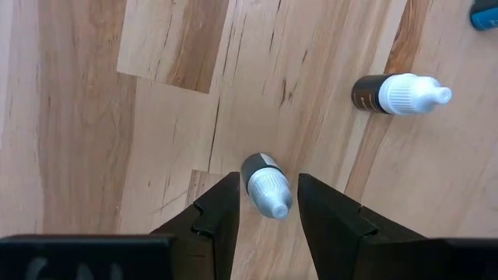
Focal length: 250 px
the small bottle at 403,93 real width (centimeters): 2
